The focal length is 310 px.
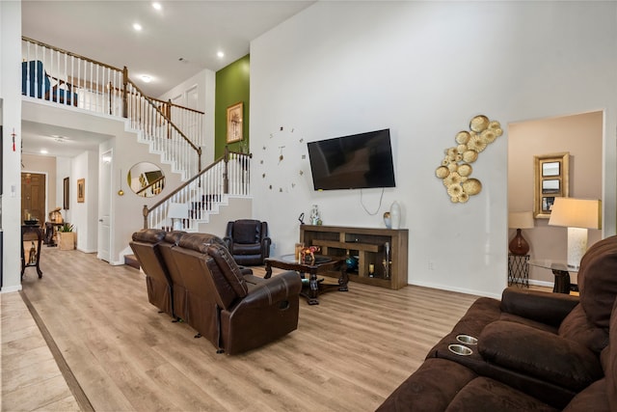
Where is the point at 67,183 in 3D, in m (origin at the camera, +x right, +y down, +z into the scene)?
(-7.83, -0.72, 10.11)

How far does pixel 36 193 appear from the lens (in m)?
11.2

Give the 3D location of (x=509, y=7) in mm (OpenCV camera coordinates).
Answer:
(2574, -2543, 3990)

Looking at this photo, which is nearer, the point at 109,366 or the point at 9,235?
the point at 109,366

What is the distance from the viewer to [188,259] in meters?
2.53

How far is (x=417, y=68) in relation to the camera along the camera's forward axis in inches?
189

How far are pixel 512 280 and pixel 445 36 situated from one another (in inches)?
153

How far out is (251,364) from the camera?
7.77 feet

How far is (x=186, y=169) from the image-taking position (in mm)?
8188

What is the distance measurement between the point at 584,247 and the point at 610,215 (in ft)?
2.05

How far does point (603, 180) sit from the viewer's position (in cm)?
342

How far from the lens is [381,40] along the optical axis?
17.1 feet

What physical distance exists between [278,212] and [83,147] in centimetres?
541

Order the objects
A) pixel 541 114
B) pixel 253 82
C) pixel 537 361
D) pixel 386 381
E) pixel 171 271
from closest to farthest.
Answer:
pixel 537 361, pixel 386 381, pixel 171 271, pixel 541 114, pixel 253 82

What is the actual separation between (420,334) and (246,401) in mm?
1782

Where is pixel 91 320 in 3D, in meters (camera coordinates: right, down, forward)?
(-2.26, 1.19, 3.24)

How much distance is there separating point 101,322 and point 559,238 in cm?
608

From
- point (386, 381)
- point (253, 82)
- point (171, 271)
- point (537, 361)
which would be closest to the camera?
point (537, 361)

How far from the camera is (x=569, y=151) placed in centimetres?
450

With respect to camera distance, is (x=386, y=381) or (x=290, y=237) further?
(x=290, y=237)

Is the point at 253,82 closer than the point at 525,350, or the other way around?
the point at 525,350

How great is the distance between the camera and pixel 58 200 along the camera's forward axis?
11094 mm

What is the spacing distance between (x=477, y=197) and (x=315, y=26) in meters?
4.49
